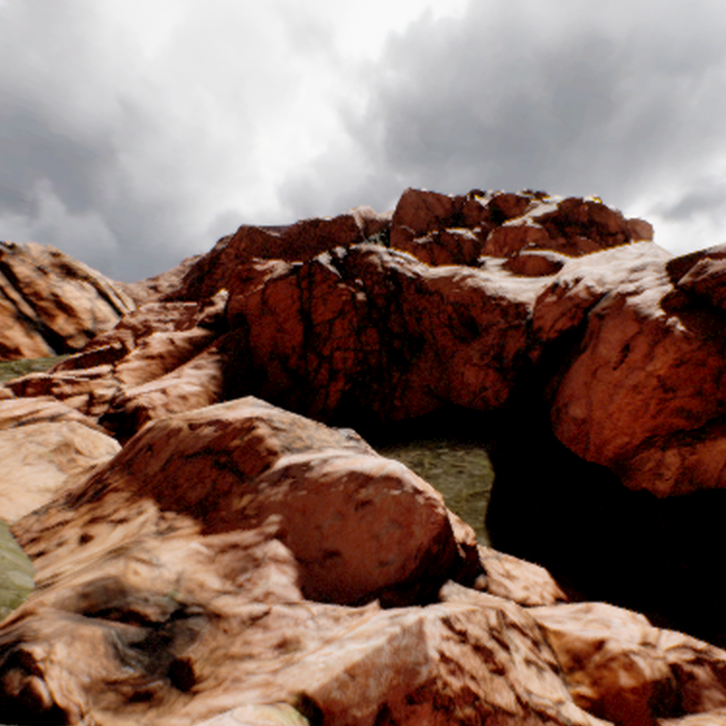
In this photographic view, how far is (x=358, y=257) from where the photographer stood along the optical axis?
40.6 m

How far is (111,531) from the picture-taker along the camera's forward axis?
15342 millimetres

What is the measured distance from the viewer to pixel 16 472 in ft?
69.2

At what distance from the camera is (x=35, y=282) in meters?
54.5

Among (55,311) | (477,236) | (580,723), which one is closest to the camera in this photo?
(580,723)

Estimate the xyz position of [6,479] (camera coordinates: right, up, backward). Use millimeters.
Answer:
(-11757, -3926, -20591)

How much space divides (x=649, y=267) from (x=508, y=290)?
9.61m

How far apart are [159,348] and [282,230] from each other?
1601 inches

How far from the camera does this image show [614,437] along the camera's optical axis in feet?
80.3

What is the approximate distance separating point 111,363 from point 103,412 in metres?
6.54

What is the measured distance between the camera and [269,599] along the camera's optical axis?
12510 millimetres

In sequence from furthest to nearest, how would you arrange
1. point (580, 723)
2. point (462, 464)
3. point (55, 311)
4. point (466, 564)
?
1. point (55, 311)
2. point (462, 464)
3. point (466, 564)
4. point (580, 723)

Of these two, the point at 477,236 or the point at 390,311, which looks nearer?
the point at 390,311

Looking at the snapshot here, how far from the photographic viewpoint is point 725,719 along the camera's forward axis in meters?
12.7

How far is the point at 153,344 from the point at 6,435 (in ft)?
48.1

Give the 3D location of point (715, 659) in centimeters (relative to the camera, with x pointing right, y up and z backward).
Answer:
(842, -708, -1398)

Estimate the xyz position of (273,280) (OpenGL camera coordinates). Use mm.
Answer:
(-5669, 5141, -40364)

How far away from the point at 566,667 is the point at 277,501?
309 inches

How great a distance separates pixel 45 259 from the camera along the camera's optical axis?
6174cm

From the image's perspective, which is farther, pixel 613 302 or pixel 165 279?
pixel 165 279

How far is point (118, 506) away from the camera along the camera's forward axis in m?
16.5

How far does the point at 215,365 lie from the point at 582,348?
20094mm

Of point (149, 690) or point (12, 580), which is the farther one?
point (12, 580)
